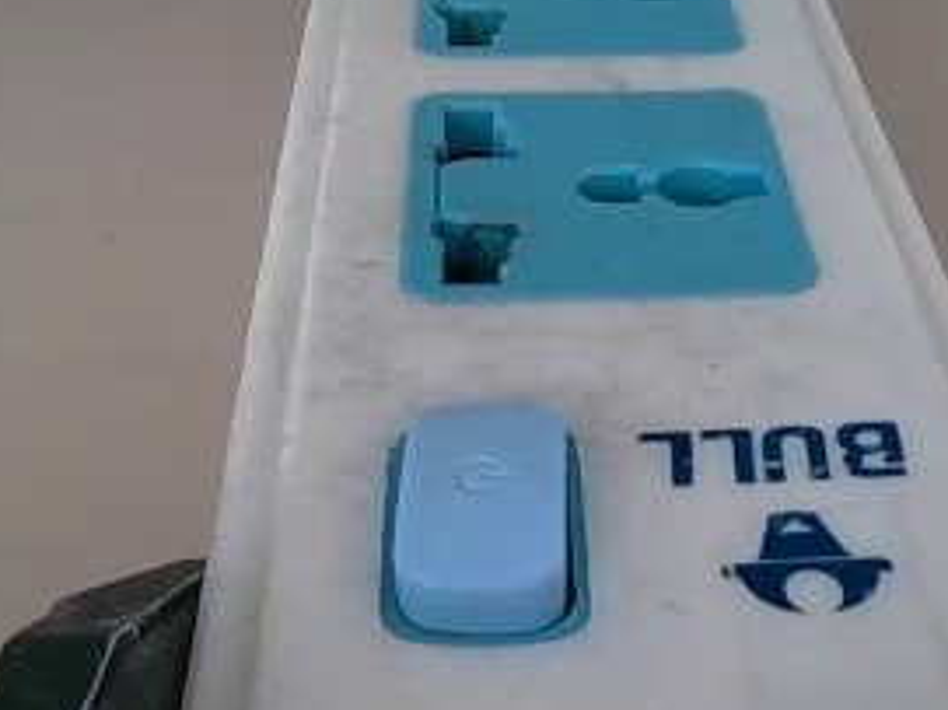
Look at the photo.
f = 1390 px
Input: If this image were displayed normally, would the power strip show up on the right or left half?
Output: right
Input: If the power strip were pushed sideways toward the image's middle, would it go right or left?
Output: left
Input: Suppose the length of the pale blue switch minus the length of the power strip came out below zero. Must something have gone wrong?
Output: no
